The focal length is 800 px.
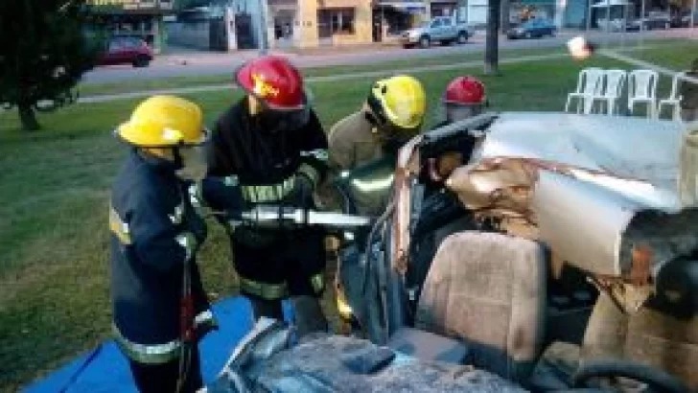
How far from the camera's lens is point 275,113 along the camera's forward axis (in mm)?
3768

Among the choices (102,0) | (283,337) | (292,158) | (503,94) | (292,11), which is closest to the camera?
(283,337)

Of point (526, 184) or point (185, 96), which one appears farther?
point (185, 96)

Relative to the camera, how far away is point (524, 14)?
43.4 metres

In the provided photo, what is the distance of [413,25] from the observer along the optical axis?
140 feet

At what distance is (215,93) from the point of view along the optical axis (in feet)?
57.8

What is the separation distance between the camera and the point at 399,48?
115 ft

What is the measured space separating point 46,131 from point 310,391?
45.0 ft

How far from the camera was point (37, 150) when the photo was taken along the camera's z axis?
12305 mm

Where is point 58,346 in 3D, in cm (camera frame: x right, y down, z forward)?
(-180, 93, 495)

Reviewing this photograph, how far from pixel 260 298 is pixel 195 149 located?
47.0 inches

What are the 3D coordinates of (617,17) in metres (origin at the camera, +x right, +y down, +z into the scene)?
(7.88, -5.24, 23.53)

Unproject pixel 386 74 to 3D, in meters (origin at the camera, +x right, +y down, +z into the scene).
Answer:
(0.95, -3.05, 20.05)

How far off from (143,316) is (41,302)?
268 centimetres

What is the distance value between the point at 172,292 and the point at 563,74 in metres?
16.1

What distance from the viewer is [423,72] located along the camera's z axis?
19.6 meters

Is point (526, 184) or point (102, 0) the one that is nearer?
point (526, 184)

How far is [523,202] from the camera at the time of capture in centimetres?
294

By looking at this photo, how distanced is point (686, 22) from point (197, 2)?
3028 centimetres

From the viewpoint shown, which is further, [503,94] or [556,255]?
[503,94]

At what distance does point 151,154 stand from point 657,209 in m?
1.87

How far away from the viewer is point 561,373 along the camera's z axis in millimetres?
2939

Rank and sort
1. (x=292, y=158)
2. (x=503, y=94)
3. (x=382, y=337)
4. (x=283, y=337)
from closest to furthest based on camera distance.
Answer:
1. (x=283, y=337)
2. (x=382, y=337)
3. (x=292, y=158)
4. (x=503, y=94)
